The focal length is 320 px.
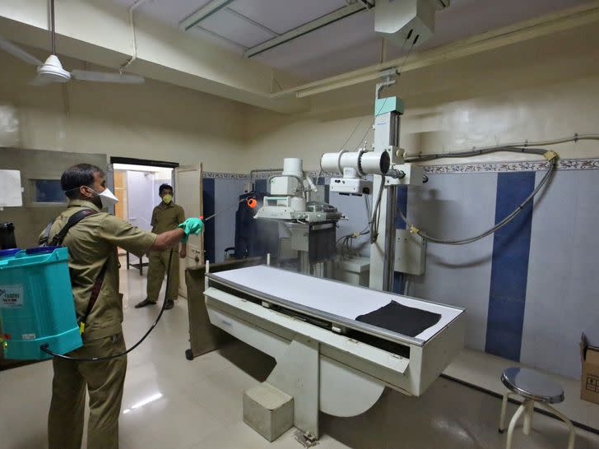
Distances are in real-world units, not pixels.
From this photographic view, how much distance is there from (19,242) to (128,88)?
7.14 feet

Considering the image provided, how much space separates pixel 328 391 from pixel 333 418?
1.53 ft

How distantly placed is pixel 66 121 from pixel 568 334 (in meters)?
5.33

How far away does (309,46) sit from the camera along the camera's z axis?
132 inches

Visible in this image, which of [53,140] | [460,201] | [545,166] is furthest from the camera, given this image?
[53,140]

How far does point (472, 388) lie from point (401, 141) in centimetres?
241

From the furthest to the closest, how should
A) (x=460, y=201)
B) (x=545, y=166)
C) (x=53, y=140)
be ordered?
(x=53, y=140)
(x=460, y=201)
(x=545, y=166)

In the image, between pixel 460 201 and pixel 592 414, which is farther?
pixel 460 201

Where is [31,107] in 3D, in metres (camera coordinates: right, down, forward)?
(-2.78, -1.22, 3.44)

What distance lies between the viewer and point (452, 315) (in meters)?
1.90

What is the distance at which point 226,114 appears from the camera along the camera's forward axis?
522 centimetres

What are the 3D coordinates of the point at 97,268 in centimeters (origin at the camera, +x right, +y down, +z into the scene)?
(-101, 22, 164)

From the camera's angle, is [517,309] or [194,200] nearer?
[517,309]

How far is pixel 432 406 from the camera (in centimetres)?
227

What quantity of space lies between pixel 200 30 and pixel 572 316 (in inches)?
163

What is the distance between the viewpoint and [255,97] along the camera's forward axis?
155 inches

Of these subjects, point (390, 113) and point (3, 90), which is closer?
point (390, 113)

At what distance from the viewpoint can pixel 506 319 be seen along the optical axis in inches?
111

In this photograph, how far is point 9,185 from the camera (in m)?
3.11

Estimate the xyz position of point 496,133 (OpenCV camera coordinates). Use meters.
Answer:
(1.78, -0.82, 2.83)

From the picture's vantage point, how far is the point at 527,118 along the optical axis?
8.75 ft

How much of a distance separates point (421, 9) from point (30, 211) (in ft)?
13.0

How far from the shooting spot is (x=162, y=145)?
4.51 m
